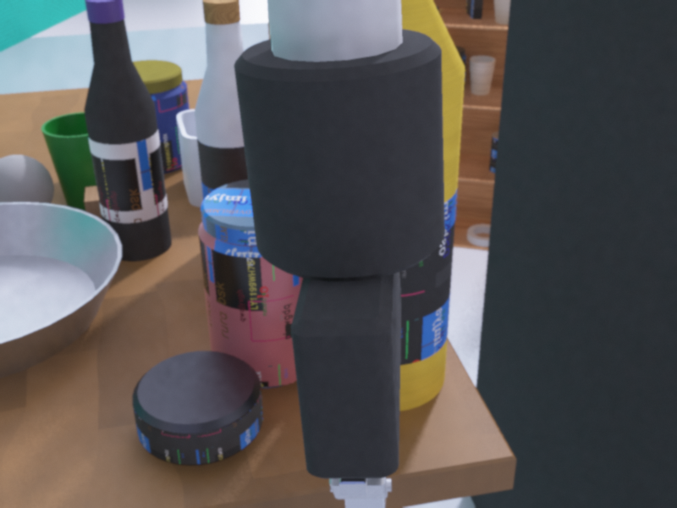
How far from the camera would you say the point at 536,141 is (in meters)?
1.250

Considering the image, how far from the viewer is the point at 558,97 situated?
1.165 metres

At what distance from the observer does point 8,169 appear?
80.4cm

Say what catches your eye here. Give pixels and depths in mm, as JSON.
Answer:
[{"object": "bottle", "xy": [124, 140], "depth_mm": 715}, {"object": "can", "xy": [198, 407], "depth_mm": 540}]

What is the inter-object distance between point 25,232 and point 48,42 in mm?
4450

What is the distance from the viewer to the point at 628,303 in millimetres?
1041

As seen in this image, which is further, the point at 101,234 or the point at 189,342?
the point at 101,234

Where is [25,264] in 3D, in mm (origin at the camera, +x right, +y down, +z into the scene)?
(-283, 10, 762)

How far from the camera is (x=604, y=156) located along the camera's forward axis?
3.469 feet

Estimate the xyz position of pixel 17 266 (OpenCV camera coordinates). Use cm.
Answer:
(-29.0, 1.1, 76.0)

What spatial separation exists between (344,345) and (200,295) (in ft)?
1.576

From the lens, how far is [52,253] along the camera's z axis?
2.532 ft

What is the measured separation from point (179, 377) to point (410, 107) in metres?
0.359

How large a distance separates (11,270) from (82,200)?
0.127 meters

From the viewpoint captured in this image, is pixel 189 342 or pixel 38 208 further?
pixel 38 208

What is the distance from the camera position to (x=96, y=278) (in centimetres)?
73.0

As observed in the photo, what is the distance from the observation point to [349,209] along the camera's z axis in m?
0.264

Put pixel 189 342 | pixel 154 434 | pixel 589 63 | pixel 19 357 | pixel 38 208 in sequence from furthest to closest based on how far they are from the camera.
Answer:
1. pixel 589 63
2. pixel 38 208
3. pixel 189 342
4. pixel 19 357
5. pixel 154 434
